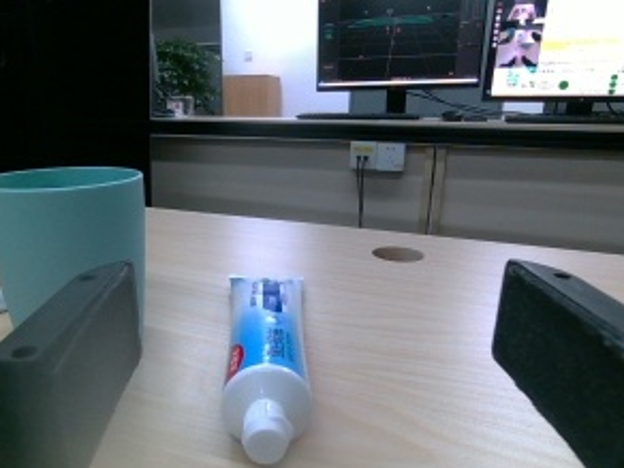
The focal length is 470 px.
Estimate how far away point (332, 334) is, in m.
0.29
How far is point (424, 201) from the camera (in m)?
1.45
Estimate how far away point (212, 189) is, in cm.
168.7
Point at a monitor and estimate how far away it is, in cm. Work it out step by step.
Location: (398, 45)
Endpoints: (319, 56), (481, 56)
Size in the image = 481 - 319 = 162 px
True size ~ 57.6 cm
Depth = focal length * true size / size in the image = 470 * 57.6 / 162 = 167.1 cm
